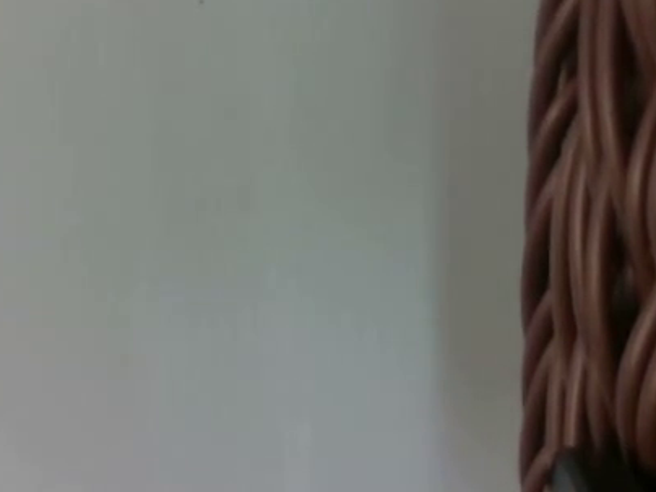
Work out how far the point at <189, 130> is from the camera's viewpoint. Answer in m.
0.241 m
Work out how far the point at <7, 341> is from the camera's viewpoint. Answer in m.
0.230 m
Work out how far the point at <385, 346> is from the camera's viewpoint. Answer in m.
0.271 m
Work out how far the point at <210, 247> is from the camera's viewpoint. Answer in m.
0.246 m
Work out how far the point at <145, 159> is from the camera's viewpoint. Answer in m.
0.237 m
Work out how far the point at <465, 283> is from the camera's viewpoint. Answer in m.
0.278 m
